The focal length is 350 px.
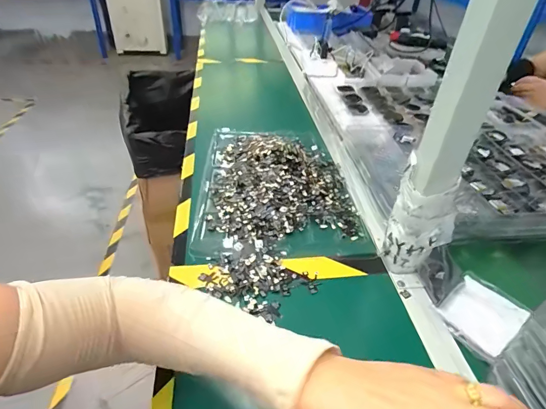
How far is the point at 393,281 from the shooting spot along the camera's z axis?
0.483 meters

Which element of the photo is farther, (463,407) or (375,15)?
(375,15)

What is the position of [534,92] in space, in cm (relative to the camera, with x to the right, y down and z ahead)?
(76.4, -32.7, 103.0)

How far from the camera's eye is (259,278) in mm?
470

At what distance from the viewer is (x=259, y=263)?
48.7 cm

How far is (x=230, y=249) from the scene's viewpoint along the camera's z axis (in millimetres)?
502

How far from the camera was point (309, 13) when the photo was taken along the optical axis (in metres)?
1.685

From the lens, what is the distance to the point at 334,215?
57.6cm

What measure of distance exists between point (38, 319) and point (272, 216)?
363mm

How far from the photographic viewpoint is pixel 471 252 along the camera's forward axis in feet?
1.919

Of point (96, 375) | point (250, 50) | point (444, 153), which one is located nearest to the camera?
point (444, 153)

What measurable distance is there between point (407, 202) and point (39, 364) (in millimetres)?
394

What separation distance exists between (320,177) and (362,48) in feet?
2.720

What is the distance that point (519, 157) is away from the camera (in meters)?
0.709

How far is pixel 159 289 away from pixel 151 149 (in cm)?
82.6

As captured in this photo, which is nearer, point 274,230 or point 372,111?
point 274,230

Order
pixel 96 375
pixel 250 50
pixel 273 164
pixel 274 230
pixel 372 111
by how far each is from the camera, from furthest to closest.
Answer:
pixel 250 50 → pixel 96 375 → pixel 372 111 → pixel 273 164 → pixel 274 230

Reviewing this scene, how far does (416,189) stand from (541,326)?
17.6cm

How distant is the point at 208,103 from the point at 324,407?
1509mm

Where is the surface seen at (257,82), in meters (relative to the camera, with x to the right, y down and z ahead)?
(-0.064, -0.511, 1.473)

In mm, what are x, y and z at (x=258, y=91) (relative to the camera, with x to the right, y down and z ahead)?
(-64, -485, 1514)

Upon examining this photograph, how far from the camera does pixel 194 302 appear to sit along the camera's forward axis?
0.291m

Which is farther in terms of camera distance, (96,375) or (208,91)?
(208,91)
